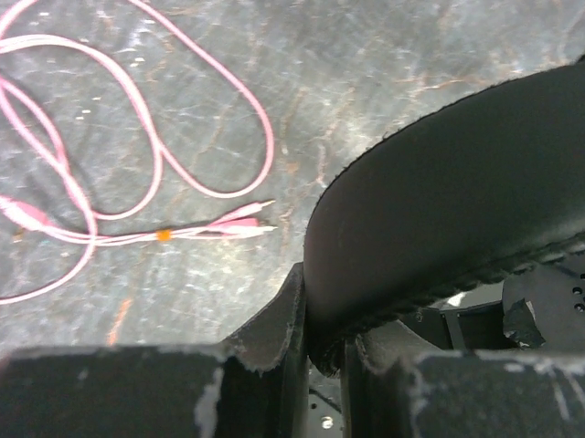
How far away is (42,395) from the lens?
0.034 meters

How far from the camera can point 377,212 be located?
0.076 metres

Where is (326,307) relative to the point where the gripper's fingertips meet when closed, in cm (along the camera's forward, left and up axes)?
(-6.7, 0.6, 0.1)

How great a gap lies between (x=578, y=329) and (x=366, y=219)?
5.35 inches

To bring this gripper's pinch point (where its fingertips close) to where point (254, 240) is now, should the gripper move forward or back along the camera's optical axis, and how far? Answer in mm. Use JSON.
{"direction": "forward", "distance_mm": 213}

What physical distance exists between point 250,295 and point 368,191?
0.304 meters

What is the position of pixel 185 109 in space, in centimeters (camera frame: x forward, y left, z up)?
(34.3, 9.0, 9.3)

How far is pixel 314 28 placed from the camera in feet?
1.115

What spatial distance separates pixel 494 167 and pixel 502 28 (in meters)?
0.370

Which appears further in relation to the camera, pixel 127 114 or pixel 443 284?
pixel 127 114

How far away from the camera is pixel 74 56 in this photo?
0.332 metres

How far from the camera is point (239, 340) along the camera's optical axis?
7.9cm

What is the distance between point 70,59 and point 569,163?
0.371m

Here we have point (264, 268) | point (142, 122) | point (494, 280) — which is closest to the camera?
point (494, 280)

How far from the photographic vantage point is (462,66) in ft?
1.155

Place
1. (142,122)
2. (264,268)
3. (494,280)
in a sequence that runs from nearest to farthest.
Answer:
(494,280), (142,122), (264,268)

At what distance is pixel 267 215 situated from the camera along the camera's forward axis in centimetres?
36.0

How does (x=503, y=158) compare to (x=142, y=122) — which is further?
(x=142, y=122)

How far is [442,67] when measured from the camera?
35.1 cm

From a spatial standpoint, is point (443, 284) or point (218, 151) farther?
point (218, 151)

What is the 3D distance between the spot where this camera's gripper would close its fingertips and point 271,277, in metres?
0.225

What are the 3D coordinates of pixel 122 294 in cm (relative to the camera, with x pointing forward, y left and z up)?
(36.2, 14.8, -6.6)

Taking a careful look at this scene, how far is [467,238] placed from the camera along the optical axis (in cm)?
6.1

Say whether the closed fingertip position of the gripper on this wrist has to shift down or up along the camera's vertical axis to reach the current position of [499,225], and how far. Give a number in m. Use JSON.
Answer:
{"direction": "up", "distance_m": 0.018}

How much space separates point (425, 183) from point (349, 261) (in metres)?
0.021

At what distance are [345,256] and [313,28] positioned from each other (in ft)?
1.024

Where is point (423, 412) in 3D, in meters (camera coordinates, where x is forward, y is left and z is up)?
(0.030, -0.010, -0.015)
